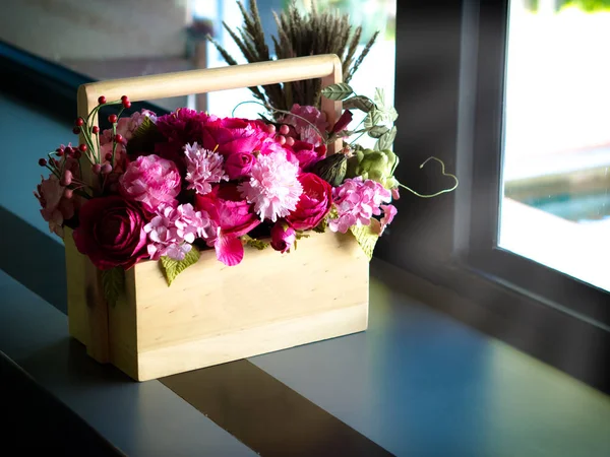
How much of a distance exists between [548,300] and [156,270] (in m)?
0.59

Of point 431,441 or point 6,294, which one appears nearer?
point 431,441

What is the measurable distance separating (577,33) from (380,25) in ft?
1.56

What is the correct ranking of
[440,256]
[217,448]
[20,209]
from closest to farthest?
1. [217,448]
2. [440,256]
3. [20,209]

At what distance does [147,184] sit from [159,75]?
6.5 inches

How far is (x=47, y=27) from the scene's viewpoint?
118 inches

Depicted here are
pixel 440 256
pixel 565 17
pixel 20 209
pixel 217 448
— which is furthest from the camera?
pixel 20 209

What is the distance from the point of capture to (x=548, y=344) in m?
1.38

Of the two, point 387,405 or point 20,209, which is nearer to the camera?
point 387,405

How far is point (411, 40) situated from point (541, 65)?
0.25 metres

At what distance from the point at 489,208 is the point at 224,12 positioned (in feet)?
3.62

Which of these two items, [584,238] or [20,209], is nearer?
[584,238]

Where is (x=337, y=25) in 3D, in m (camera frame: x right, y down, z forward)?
(0.05, -0.33, 1.55)

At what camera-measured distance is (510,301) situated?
1457mm

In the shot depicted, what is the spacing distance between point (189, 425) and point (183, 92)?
435 mm

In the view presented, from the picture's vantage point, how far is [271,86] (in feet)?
5.34

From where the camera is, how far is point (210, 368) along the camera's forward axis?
1.33 metres

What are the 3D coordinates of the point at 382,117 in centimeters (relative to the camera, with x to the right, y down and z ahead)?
(12, -17, 141)

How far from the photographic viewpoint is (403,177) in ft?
5.42

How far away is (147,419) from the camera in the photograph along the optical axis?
119 cm

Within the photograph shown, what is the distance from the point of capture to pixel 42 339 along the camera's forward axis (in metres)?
1.40

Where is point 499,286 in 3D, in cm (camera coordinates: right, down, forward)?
(31, 9, 148)

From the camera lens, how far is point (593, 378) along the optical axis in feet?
4.27
